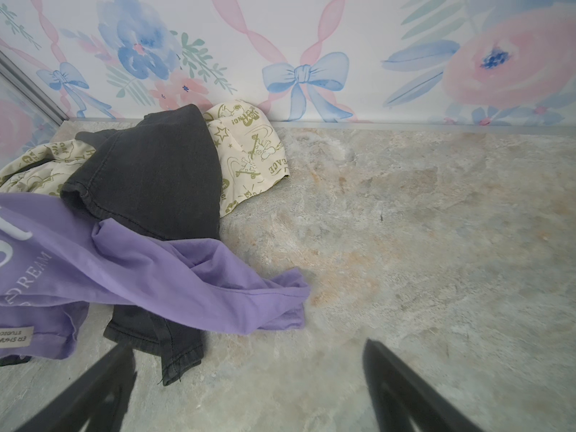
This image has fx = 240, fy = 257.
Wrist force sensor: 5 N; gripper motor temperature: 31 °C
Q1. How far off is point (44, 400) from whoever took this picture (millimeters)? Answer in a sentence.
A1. That's 293 mm.

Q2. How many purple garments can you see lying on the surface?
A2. I can see one purple garment.

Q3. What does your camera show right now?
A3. A purple garment, a dark charcoal one and a cream printed fabric lie in a pile on a mottled grey-beige surface, beside a wall with painted-looking flowers and bows.

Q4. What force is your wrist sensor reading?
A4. My wrist force sensor reads 5 N.

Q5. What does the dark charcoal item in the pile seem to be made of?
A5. Woven fabric, possibly denim

